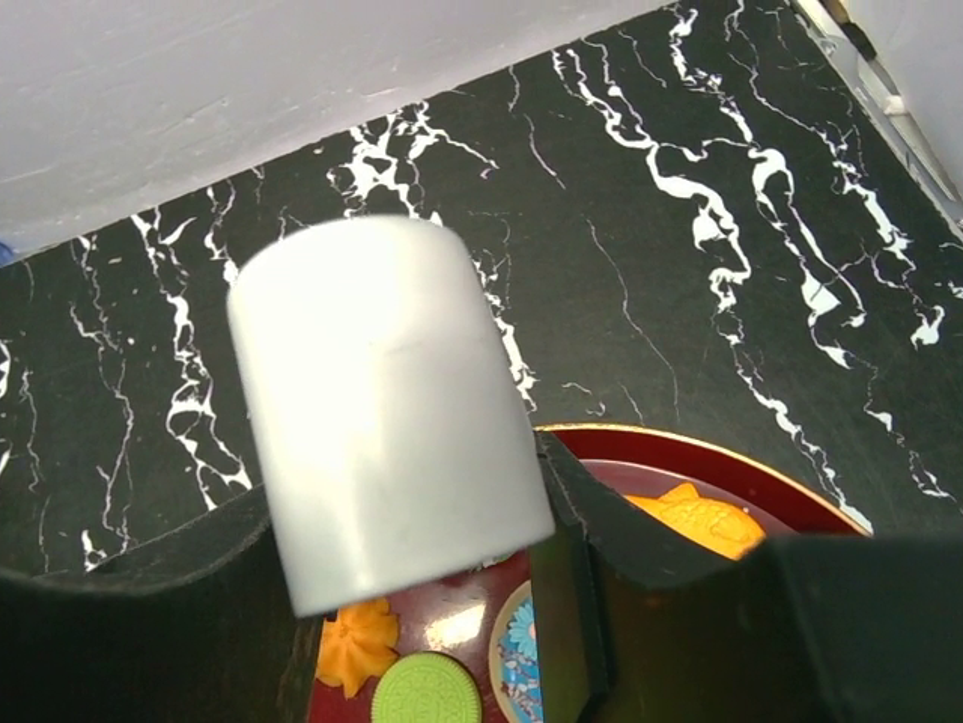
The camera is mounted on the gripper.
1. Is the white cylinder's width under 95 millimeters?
Yep.
